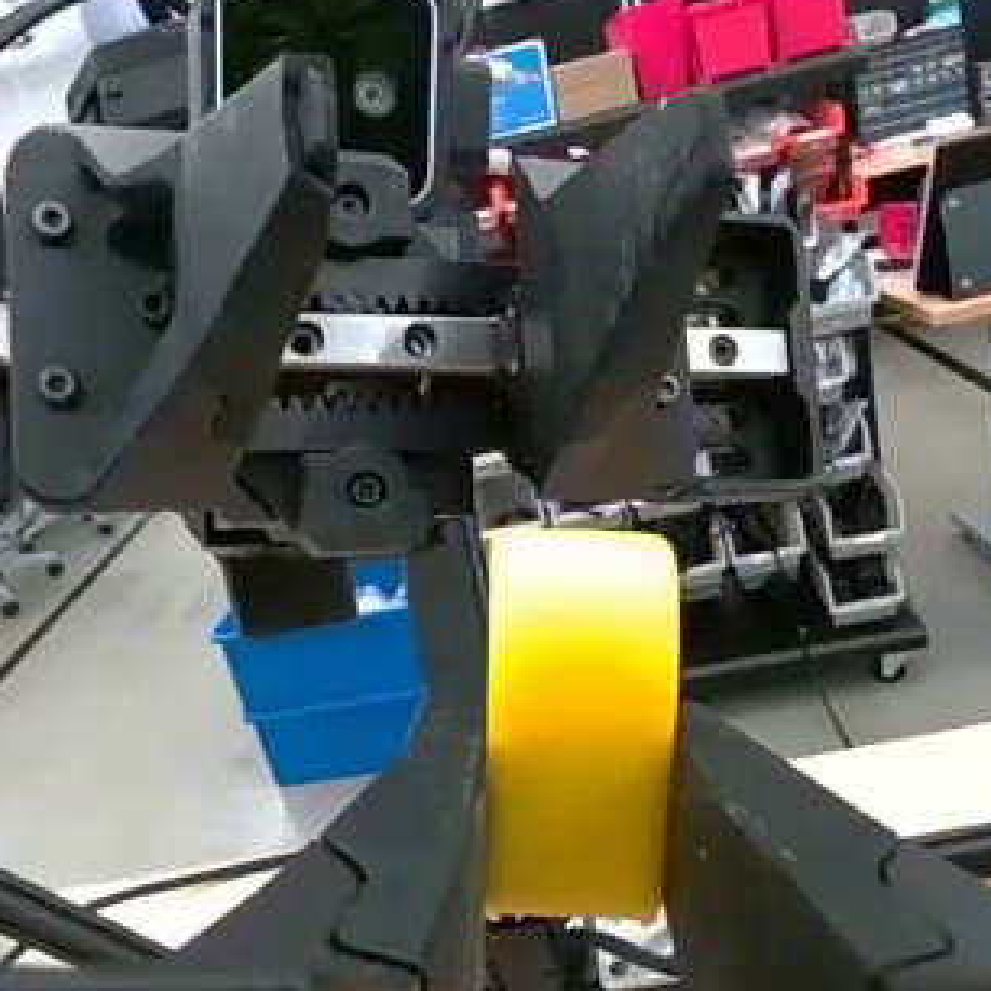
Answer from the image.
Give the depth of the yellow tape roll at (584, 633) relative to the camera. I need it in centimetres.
9.6
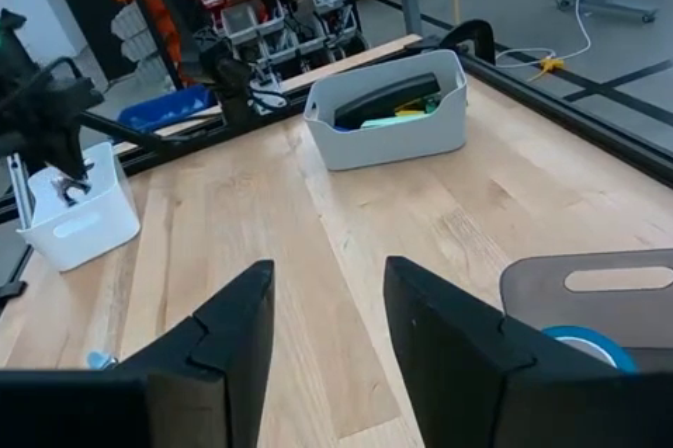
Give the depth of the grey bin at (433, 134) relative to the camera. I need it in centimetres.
53.5
